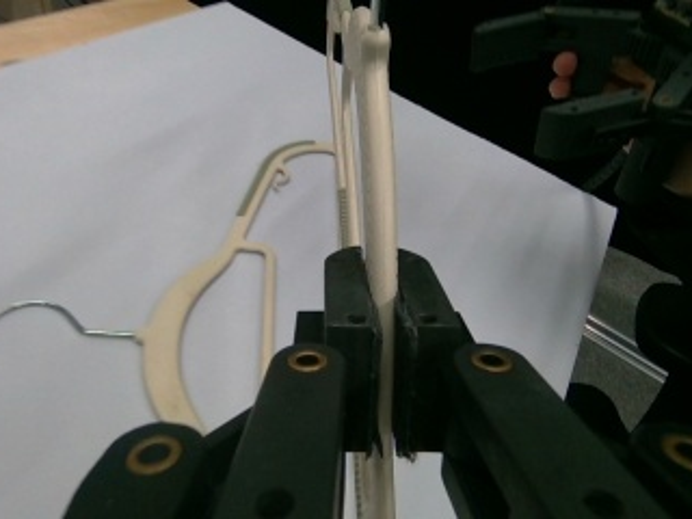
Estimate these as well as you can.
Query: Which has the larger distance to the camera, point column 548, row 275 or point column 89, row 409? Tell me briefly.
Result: Point column 548, row 275 sits farther back.
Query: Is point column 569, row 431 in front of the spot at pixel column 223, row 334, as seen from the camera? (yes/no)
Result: yes
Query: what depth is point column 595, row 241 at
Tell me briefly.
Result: The camera is 422mm from point column 595, row 241.
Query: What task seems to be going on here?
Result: The gripper seems to be picking up or handling clothes hangers.
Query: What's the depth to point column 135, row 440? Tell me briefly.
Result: It's roughly 58mm from the lens.
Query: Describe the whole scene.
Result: A black gripper holds a cream-colored item upright between its jaws, above a large white surface. A cream clothes hanger with a metal hook lies on the left. Another dark mechanical device and part of a hand are visible at the upper right, against a dark background.
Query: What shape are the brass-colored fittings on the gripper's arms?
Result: Round, like rings
